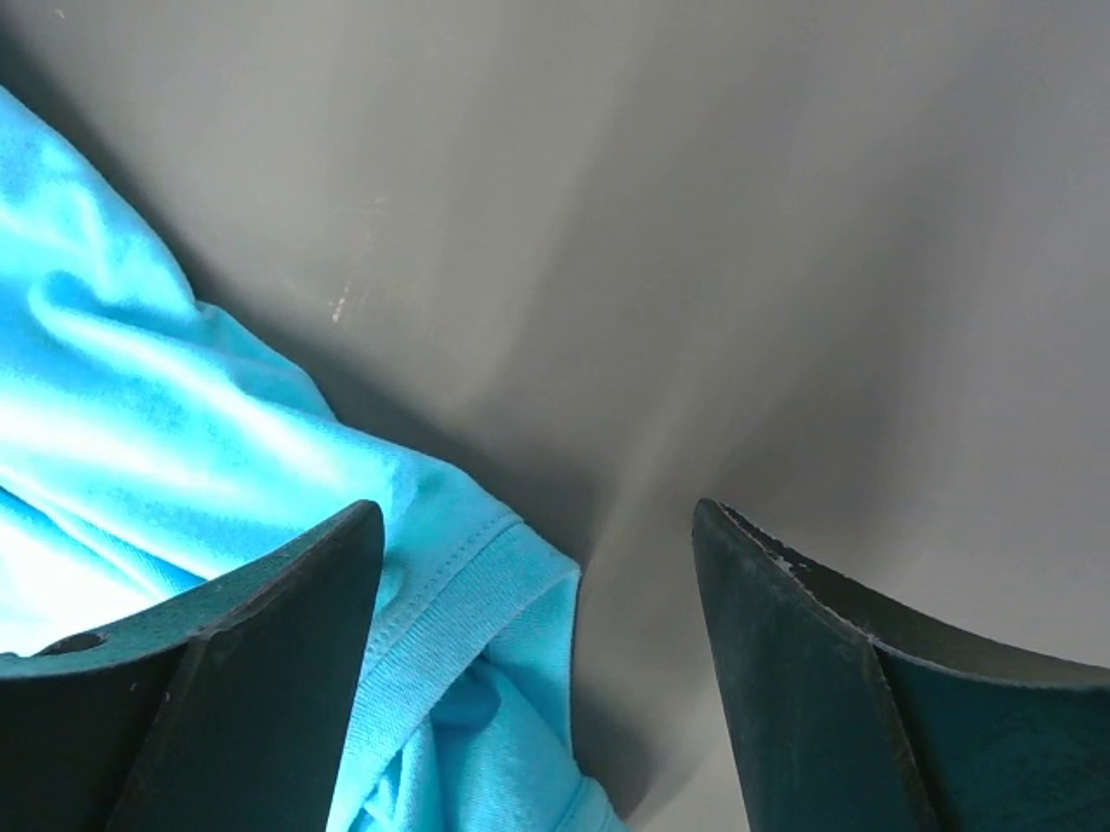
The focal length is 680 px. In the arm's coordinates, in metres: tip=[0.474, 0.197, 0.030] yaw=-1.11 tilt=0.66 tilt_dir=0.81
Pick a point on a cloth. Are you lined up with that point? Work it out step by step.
Cloth: at (170, 449)
Where the gripper would land if lowered straight down: (551, 495)
Error right in the image: about -0.087 m
Error up in the image: about 0.010 m
Image right, in the arm's axes = (cos(yaw), sin(yaw)) = (cos(-1.11), sin(-1.11)) = (0.445, -0.896)
Image up, in the arm's axes = (-sin(yaw), cos(yaw)) = (0.896, 0.445)
Move = error right * image right + error up * image up = -0.087 * (0.445, -0.896) + 0.010 * (0.896, 0.445) = (-0.030, 0.082) m
Goal = tip + move = (0.474, 0.197) + (-0.030, 0.082) = (0.444, 0.279) m
Distance to move = sqrt((-0.030)^2 + 0.082^2) = 0.087 m
Lined up (within 0.02 m)? 0.087 >= 0.02, so no
